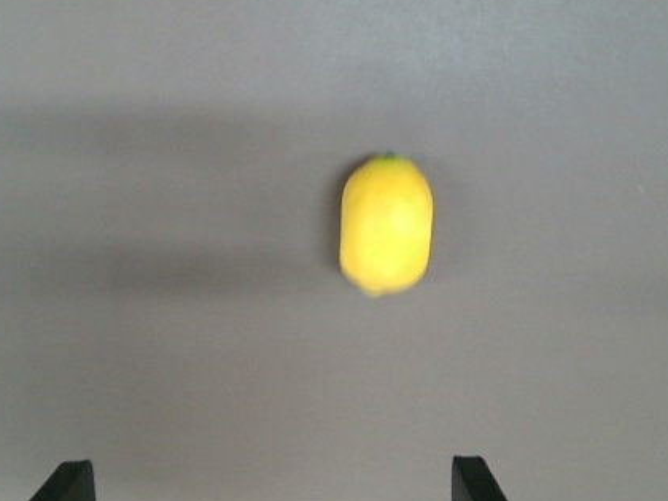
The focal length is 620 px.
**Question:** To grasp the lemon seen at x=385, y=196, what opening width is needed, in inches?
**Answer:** About 2.2 inches across.

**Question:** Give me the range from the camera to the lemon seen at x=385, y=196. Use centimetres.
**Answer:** The depth is 36.3 centimetres.

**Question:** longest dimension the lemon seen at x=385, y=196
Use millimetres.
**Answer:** around 89 millimetres

